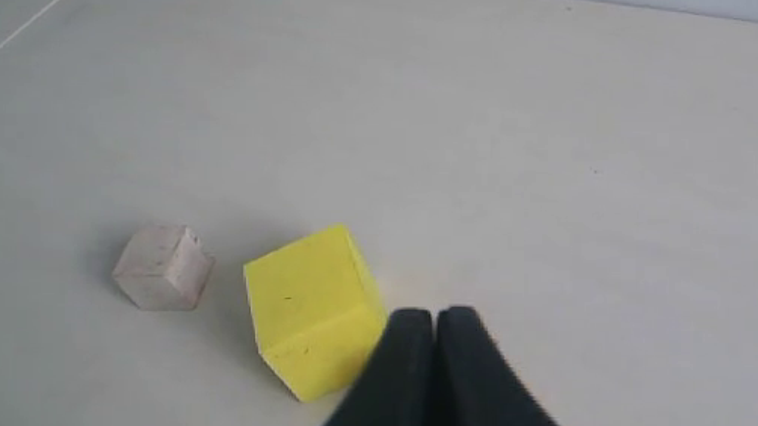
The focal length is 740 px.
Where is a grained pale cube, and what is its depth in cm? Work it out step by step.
Pixel: (163, 268)
Endpoints: (163, 225), (163, 308)
Size in the image = 308 - 225 = 83 px
Real size ≈ 5.4 cm
Depth = focal length × real size / size in the image = 740 × 5.4 / 83 = 48.1 cm
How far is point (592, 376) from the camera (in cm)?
38.6
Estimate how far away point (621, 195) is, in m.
0.460
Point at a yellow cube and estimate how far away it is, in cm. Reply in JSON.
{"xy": [317, 310], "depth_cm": 38.1}
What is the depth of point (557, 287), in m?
0.427
